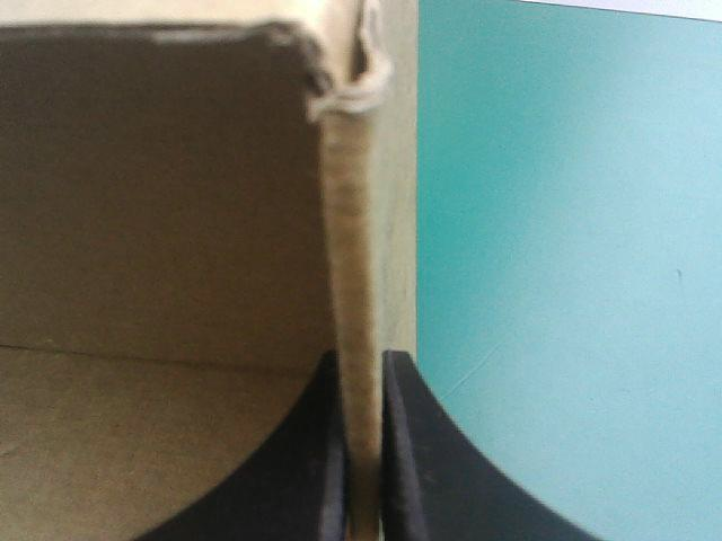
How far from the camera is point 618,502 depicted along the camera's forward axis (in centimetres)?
19.3

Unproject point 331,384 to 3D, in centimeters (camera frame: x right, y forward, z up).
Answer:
(-0.5, 10.0, -2.5)

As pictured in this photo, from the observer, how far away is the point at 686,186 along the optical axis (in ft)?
0.911

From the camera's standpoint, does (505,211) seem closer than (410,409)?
No

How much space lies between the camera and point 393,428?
0.088 metres

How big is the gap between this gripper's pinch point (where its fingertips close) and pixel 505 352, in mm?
129

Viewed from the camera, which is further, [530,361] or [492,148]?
[492,148]

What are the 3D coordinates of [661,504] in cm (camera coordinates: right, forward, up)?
(10.2, 19.0, -8.8)

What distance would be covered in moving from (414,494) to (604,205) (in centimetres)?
24.5

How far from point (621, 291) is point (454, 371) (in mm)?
83

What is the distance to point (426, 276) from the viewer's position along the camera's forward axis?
27.1cm

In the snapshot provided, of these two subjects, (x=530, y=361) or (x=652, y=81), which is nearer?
(x=530, y=361)

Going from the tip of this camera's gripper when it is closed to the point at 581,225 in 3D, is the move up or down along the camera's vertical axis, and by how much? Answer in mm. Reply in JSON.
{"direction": "up", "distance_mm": 41}

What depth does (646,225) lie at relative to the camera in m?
0.267

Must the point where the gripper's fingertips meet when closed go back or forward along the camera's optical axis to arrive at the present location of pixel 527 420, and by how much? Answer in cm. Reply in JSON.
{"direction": "forward", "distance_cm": 9.4}

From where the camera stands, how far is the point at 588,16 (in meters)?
0.400

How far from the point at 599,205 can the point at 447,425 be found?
223 millimetres

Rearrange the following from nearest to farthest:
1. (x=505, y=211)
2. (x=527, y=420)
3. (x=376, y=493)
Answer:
(x=376, y=493) < (x=527, y=420) < (x=505, y=211)

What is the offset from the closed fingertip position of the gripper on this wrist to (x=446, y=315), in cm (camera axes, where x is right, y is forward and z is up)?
(3.8, 13.2, 0.0)

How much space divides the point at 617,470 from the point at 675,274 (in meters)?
0.094

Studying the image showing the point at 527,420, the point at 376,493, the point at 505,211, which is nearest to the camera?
the point at 376,493

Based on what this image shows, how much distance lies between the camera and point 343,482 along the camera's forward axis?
0.247 feet

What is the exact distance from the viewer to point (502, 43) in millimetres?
395

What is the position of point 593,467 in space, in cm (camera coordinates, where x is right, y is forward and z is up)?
(8.4, 20.2, -8.0)

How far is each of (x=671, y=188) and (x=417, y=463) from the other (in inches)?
10.10

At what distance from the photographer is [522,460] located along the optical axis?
0.680 feet

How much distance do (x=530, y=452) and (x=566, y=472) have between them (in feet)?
0.044
